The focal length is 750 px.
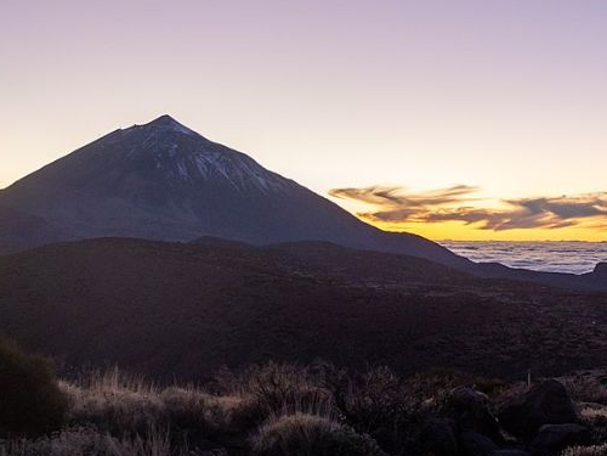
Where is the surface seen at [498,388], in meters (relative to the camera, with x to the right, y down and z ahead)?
(3.91, 3.24, 14.63)

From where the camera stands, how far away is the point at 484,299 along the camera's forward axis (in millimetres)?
41257

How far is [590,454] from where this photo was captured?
7.09m

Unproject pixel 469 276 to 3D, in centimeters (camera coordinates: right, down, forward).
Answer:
(1431, 424, 6327)

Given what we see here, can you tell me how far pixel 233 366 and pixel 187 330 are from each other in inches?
227

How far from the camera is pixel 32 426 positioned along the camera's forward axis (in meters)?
8.76

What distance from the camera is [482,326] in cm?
3375

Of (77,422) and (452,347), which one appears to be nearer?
(77,422)

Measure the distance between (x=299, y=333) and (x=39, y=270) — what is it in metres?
18.3

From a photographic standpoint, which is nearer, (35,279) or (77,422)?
(77,422)

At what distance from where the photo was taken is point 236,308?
1456 inches

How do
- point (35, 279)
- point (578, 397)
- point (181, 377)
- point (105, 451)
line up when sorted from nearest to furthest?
point (105, 451) → point (578, 397) → point (181, 377) → point (35, 279)

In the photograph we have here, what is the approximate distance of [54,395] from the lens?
9.22 m

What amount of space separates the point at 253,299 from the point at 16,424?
29.6m

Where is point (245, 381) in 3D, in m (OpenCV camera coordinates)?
(-1.08, 2.99, 14.89)

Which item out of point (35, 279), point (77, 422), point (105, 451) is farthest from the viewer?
point (35, 279)

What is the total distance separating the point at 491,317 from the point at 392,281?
22.4 m

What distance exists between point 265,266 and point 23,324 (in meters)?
16.4

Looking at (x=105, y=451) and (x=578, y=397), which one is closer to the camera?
(x=105, y=451)

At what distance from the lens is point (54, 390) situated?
30.5 feet

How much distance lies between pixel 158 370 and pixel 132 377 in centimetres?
523

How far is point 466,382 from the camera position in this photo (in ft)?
49.6

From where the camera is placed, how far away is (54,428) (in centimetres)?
897
